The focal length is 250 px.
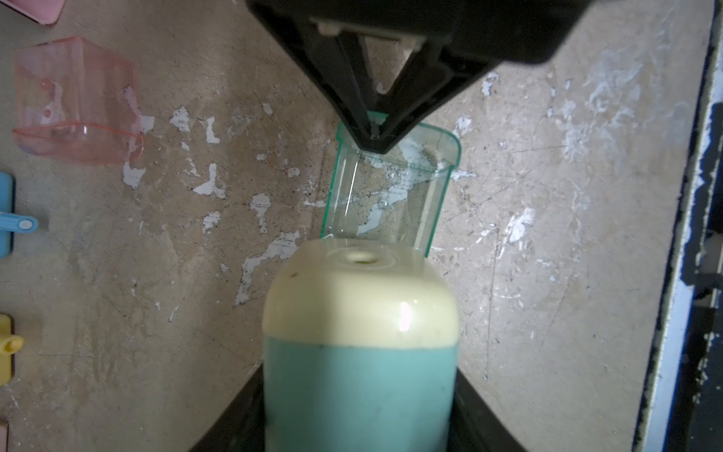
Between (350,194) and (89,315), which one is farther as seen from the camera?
(89,315)

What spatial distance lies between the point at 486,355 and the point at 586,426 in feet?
0.195

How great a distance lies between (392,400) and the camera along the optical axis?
0.205 ft

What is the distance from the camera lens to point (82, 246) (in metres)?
0.174

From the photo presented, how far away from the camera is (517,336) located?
0.137m

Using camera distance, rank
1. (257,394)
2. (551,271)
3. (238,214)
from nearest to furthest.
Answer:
(257,394) < (551,271) < (238,214)

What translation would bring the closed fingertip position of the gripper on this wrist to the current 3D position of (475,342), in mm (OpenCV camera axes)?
(65, 12, 45)

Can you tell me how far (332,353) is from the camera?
0.203 ft

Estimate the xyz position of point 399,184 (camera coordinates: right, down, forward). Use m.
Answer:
(0.023, -0.020, 0.143)

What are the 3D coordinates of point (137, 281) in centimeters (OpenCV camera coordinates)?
(-14.8, 3.8, 16.9)

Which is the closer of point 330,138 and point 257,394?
point 257,394

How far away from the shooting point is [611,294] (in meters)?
0.130

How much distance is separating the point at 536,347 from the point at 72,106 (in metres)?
0.324

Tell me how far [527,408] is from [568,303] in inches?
2.29

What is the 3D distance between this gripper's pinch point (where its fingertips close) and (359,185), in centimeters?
8.7

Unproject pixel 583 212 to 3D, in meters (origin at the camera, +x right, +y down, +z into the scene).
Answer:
(0.117, -0.005, 0.131)

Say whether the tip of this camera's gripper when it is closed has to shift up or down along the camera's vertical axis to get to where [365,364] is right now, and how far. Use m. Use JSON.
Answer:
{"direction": "up", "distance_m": 0.018}

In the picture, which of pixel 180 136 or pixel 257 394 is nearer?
pixel 257 394

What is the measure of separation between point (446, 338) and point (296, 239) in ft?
0.352

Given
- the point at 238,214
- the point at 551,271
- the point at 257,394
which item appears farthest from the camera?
the point at 238,214

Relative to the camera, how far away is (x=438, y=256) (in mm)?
142

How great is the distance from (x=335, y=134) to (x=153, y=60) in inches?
5.09

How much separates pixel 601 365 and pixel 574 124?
11.8 centimetres

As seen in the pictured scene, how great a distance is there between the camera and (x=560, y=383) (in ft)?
0.441

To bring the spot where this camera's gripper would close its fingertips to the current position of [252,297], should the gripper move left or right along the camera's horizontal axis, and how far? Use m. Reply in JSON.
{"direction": "left", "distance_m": 0.066}

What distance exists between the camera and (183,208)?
0.163 m

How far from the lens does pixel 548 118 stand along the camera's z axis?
132 mm
